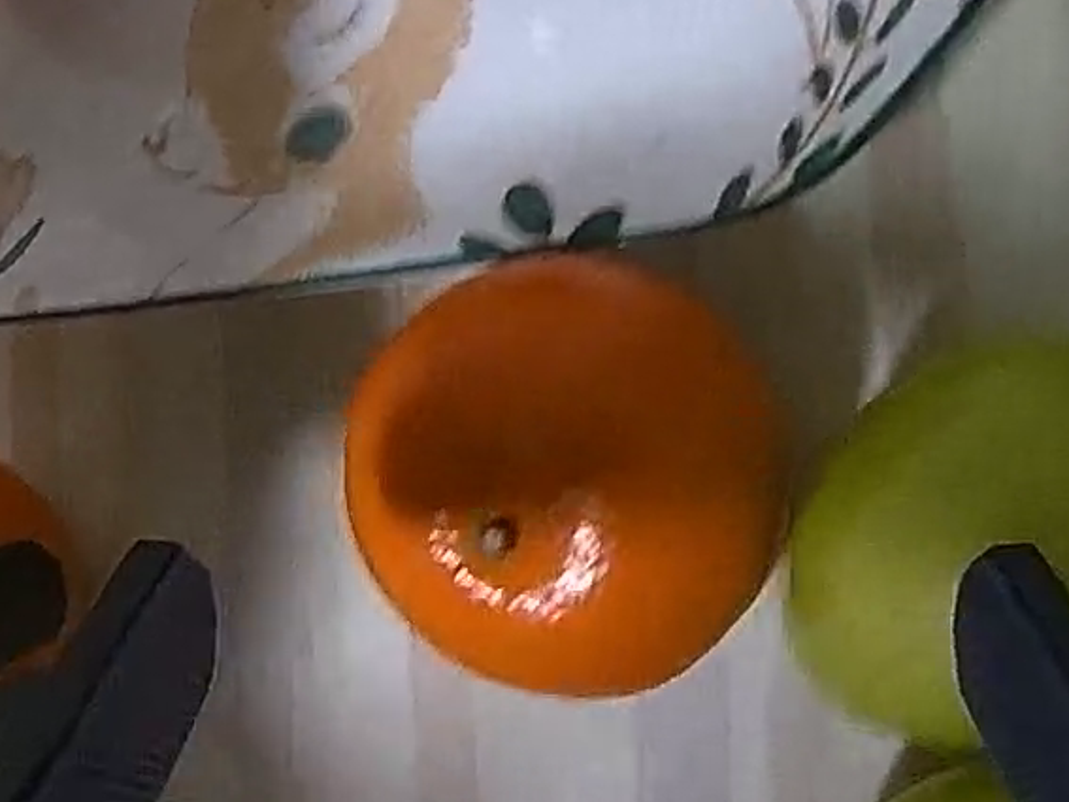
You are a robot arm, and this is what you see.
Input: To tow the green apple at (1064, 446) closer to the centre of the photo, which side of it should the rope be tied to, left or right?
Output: left
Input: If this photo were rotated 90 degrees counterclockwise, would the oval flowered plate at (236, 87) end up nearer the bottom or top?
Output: bottom
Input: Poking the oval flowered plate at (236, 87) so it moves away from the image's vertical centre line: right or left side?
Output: right
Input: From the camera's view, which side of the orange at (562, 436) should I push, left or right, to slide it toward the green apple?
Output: left
